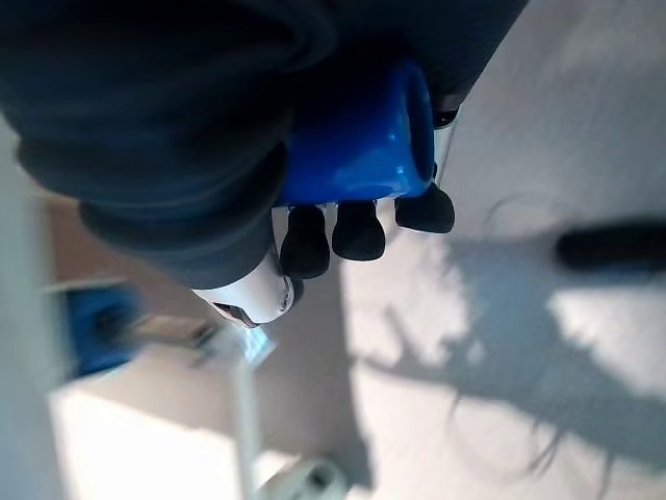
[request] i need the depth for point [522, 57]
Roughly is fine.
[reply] 0.44 m
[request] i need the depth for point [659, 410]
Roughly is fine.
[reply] 0.41 m
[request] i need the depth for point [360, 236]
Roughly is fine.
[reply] 0.13 m
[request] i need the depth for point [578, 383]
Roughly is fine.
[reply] 0.46 m
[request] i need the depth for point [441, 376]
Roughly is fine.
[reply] 0.54 m
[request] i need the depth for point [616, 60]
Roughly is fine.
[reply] 0.40 m
